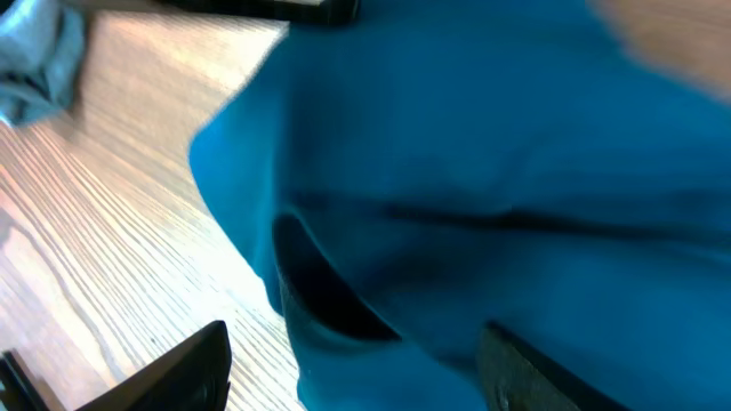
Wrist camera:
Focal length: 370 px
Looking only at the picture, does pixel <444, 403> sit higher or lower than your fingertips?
lower
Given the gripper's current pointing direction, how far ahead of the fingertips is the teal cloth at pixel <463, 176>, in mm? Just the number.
90
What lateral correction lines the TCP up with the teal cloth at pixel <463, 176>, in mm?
46 right
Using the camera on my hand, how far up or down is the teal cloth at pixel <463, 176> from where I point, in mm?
12 up
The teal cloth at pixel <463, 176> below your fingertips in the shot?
no
